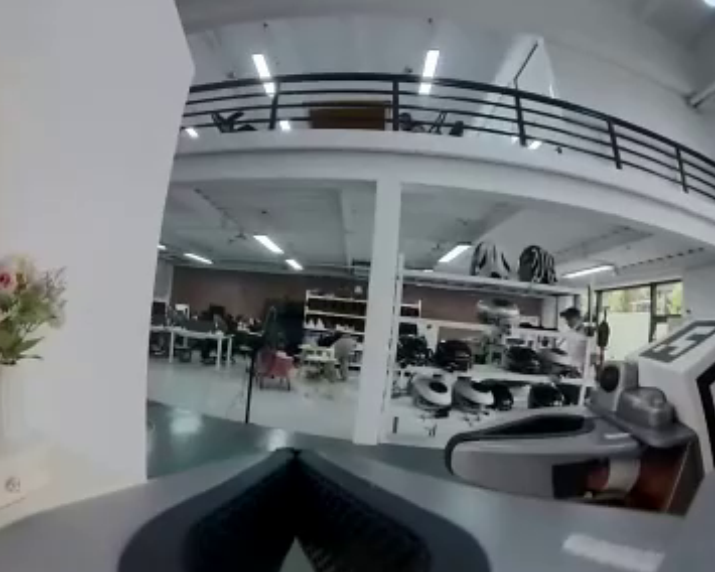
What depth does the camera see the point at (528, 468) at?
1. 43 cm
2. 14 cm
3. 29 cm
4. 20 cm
2
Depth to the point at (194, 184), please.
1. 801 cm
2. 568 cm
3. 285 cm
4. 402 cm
3
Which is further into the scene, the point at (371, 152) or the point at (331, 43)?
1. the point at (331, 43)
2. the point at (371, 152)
1
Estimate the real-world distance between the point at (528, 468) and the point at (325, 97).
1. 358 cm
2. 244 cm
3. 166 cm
1
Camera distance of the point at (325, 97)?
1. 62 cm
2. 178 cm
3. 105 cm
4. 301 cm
4
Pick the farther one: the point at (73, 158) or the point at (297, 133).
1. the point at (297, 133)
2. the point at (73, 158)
1
